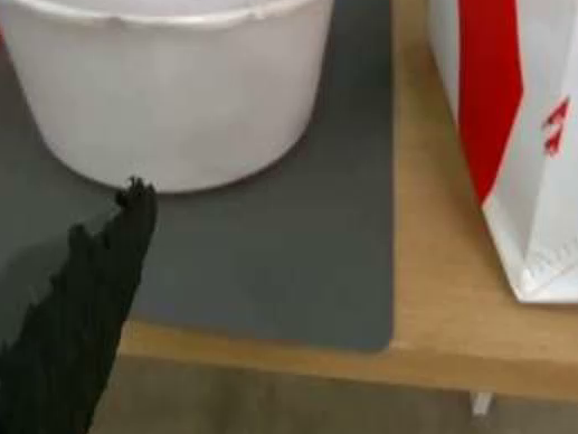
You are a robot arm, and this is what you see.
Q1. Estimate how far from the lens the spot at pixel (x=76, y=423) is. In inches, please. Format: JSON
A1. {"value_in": 3.8}

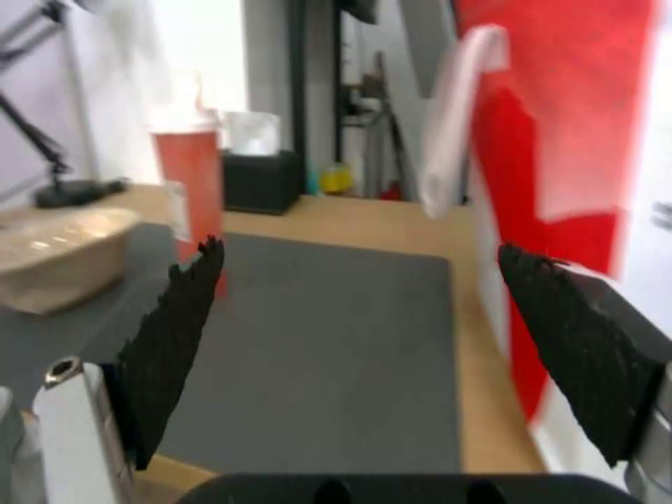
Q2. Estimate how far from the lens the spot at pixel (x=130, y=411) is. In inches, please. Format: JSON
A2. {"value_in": 2.9}

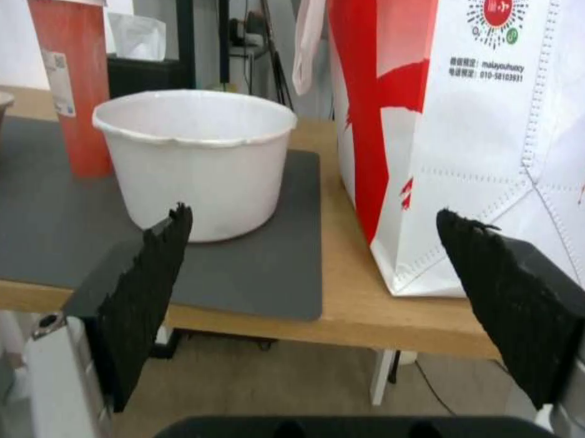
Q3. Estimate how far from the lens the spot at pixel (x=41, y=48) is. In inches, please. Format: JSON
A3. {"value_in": 15.0}

